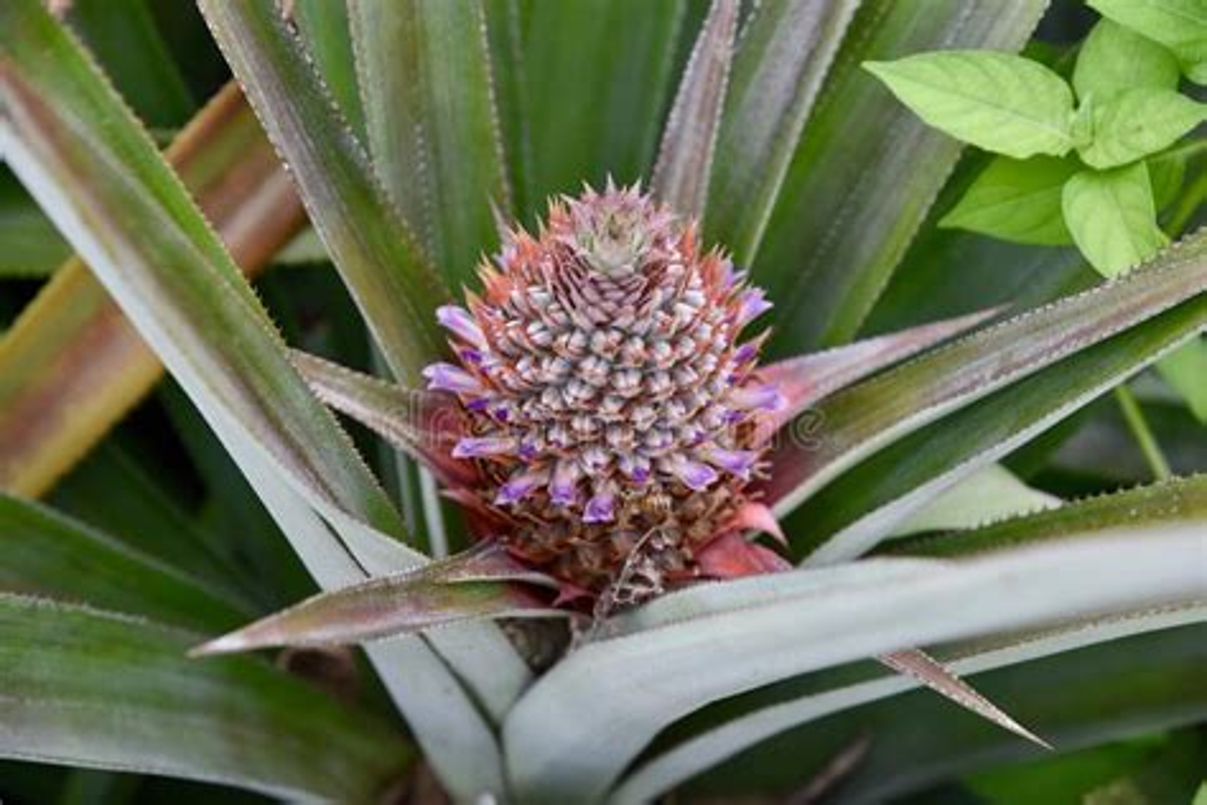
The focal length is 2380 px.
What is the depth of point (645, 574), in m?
0.601
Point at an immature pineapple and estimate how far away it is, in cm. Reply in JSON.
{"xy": [612, 396], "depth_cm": 57.4}
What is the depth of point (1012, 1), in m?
0.641
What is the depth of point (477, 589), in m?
0.587
